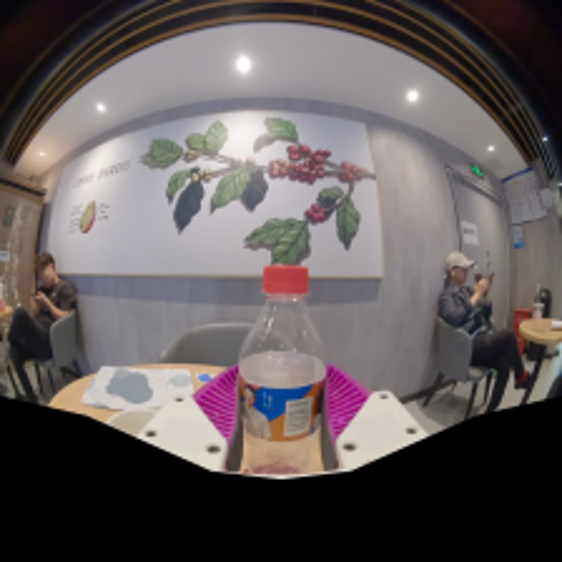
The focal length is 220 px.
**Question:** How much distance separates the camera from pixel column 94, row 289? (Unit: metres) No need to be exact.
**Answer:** 1.2 m.

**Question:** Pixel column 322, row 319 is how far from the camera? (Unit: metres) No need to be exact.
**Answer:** 1.3 m.

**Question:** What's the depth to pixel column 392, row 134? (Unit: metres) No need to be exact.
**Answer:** 1.4 m.

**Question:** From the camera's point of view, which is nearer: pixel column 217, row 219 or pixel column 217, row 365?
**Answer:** Pixel column 217, row 365.

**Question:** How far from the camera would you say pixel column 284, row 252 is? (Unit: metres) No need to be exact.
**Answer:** 1.3 m.

